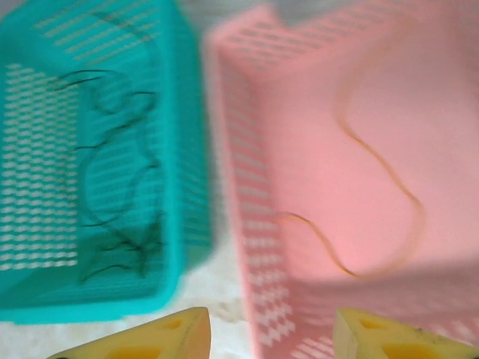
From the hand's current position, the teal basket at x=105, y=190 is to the left.
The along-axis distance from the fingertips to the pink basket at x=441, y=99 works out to 22.4 centimetres.
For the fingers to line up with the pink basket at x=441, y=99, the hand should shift 14.9 centimetres right.
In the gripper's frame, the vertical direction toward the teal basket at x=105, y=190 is down.
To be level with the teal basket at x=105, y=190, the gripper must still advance 32.1 centimetres.
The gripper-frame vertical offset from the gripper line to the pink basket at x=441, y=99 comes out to 2.5 centimetres up.
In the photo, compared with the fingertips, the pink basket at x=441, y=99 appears higher.
